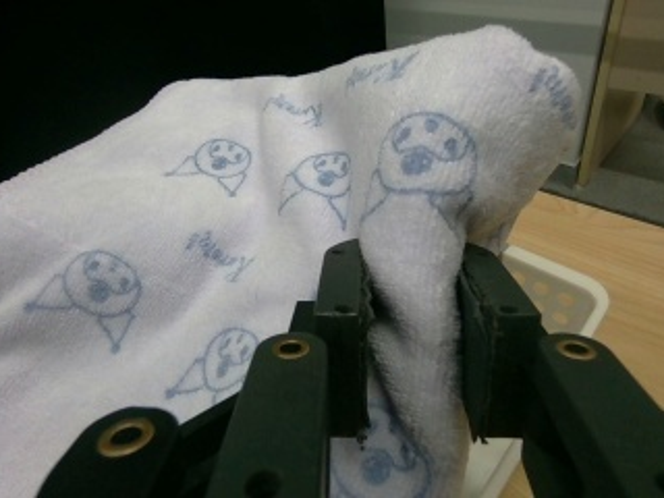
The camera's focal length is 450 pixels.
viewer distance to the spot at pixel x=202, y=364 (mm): 97
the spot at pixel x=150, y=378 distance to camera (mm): 100
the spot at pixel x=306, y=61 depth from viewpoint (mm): 1145
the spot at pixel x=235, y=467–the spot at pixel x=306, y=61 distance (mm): 1206
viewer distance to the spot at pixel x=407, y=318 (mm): 88
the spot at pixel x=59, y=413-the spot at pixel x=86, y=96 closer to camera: spot at pixel x=59, y=413
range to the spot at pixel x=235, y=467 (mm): 48
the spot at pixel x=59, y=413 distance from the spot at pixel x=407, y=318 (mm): 79
